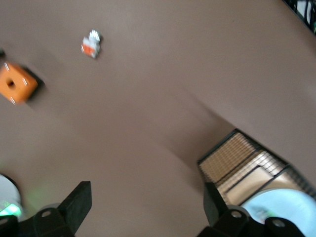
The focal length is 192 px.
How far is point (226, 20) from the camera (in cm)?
50.2
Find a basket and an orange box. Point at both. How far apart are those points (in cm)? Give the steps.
Basket: pixel (232, 158), depth: about 46.6 cm
Orange box: pixel (17, 85), depth: about 50.1 cm
Gap in the image plane: about 58.3 cm
Depth gap = 50.1 - 46.6 = 3.5 cm
Distance = sqrt(gap in the image plane^2 + depth gap^2) = sqrt(58.3^2 + 3.5^2) = 58.4 cm
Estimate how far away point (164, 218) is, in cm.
62.9
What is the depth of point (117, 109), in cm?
56.4
